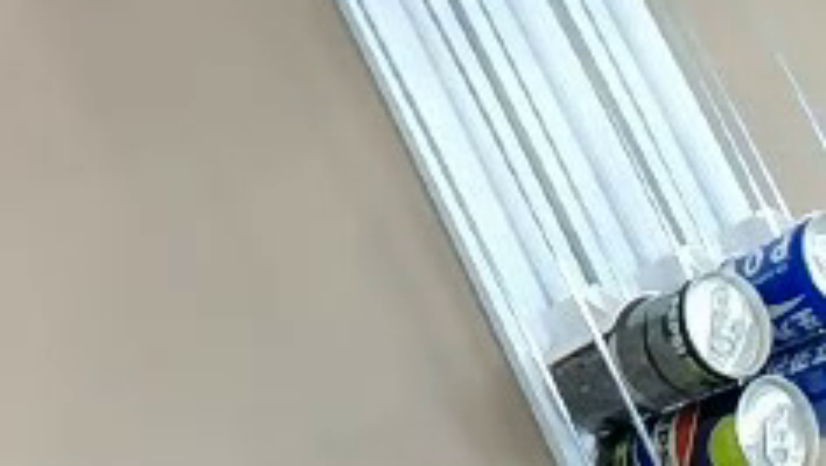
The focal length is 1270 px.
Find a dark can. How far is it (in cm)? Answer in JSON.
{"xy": [684, 341], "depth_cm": 54.8}
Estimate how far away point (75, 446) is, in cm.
54.6
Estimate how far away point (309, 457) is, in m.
0.589
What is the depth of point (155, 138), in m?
0.610
